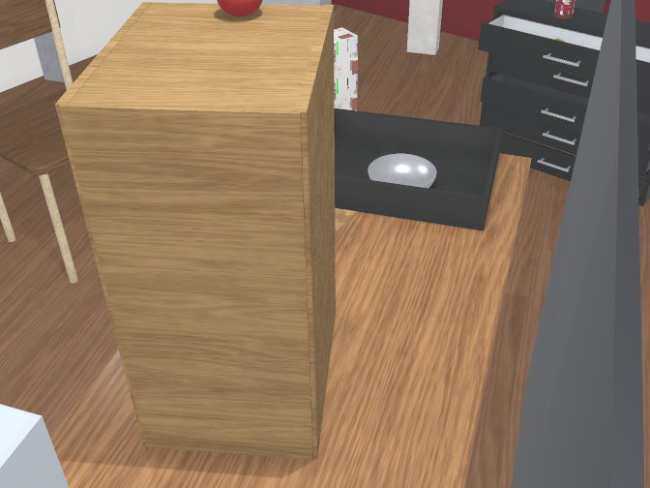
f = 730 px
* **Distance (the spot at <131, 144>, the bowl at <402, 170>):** 0.957 metres
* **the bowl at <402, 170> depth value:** 1.631 metres
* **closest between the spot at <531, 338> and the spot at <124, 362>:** the spot at <124, 362>
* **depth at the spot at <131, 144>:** 0.753 metres
